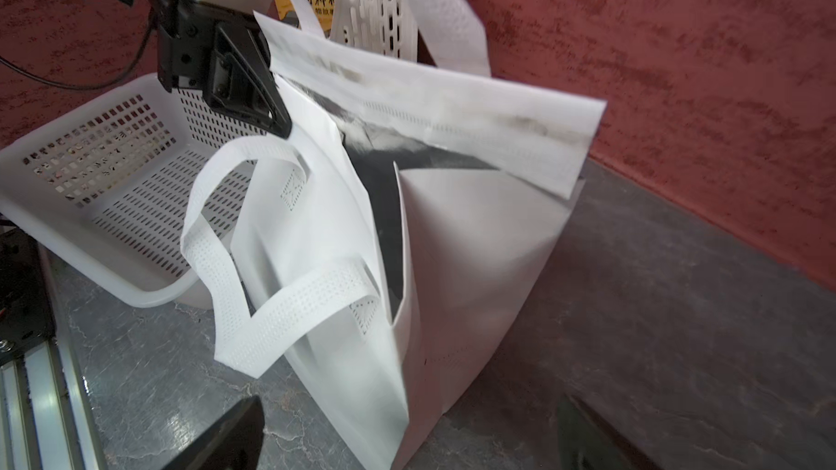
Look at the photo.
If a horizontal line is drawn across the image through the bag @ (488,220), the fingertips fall below it.
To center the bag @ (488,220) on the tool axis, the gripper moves 1.4 in right and 1.3 in up.
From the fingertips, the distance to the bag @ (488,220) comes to 3.2 in.
